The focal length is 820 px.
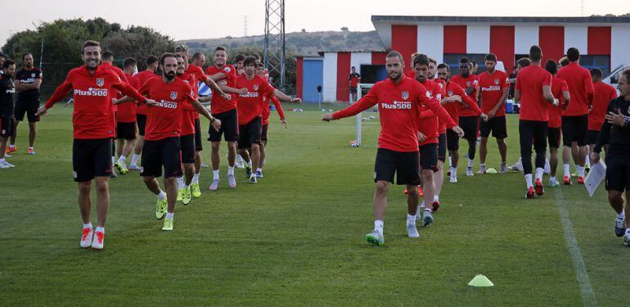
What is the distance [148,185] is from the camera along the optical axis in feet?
33.2

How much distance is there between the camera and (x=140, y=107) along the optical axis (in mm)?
15391

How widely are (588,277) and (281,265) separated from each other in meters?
2.85

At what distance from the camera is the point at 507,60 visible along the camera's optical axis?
48.8 meters

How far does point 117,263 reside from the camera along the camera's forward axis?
7977 mm

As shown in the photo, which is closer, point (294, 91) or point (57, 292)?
point (57, 292)

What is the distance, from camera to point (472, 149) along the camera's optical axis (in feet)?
52.2

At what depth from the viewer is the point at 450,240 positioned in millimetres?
9250

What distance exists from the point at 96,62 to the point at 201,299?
3.37 metres

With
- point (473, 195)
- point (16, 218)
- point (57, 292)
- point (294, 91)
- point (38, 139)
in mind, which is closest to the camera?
point (57, 292)

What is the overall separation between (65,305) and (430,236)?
4.56 m

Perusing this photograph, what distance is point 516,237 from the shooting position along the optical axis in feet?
30.8

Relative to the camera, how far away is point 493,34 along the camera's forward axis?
160 feet

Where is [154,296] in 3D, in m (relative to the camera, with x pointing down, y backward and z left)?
(1.17, -6.69, 1.32)

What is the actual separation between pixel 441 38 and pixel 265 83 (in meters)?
36.2

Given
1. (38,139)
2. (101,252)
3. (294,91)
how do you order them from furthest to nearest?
(294,91) > (38,139) > (101,252)

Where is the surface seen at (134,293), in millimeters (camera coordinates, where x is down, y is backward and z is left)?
(1165, -6793, 1502)

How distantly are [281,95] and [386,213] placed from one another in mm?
3459

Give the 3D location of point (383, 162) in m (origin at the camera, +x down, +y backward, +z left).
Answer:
(0.10, -8.98, -0.75)

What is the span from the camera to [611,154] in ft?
29.7

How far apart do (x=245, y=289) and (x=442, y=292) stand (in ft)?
5.47

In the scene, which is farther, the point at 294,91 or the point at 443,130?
the point at 294,91

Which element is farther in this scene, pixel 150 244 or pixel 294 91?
pixel 294 91
